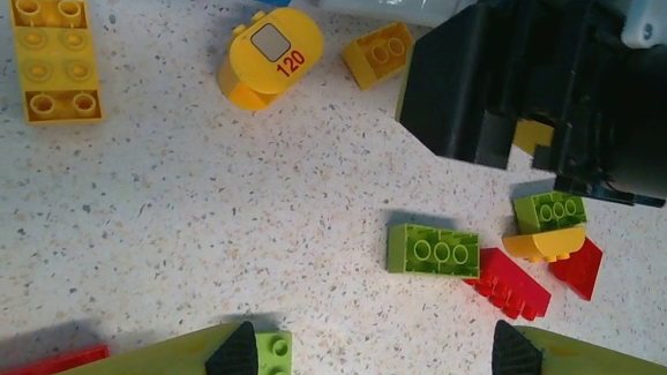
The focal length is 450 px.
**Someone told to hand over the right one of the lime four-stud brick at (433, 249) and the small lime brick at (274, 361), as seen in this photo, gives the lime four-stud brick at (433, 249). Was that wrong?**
No

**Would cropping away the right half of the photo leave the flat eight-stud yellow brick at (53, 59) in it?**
Yes

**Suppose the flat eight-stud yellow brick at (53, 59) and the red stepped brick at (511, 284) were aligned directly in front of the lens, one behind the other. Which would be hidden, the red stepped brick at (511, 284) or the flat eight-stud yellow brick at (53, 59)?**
The red stepped brick

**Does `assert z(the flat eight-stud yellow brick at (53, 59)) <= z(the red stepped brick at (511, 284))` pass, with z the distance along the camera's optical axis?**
Yes

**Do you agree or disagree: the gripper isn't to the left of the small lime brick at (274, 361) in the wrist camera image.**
Agree

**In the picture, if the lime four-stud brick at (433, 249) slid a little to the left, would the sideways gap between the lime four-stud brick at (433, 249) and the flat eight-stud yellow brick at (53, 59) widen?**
No

